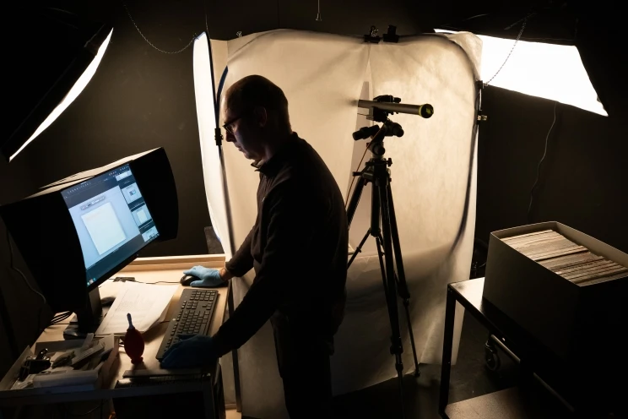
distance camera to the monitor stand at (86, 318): 144 cm
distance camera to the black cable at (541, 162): 232 cm
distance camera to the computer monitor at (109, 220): 148 cm
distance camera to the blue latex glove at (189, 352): 132 cm
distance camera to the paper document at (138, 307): 153 cm
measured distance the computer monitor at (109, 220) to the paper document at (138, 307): 25 cm
